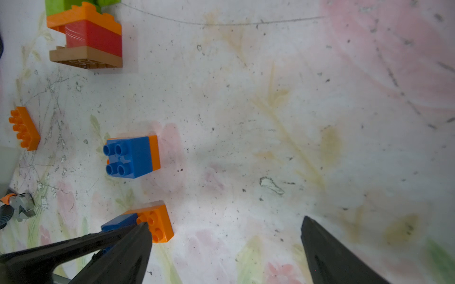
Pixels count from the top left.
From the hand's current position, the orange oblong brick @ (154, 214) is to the left.
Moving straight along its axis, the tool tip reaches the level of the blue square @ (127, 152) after 51 mm.
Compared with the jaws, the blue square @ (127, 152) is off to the left.
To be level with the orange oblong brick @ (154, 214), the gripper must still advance 45 mm.
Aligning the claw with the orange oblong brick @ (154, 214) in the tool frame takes 70 mm left and 43 mm down.
